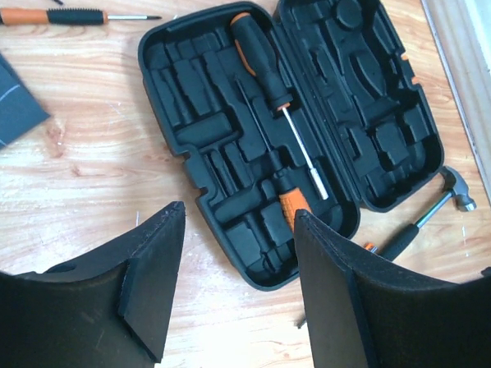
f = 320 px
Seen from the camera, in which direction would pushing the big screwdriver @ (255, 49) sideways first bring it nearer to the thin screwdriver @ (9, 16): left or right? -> left
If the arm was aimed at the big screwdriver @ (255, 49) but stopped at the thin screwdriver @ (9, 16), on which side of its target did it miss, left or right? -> left
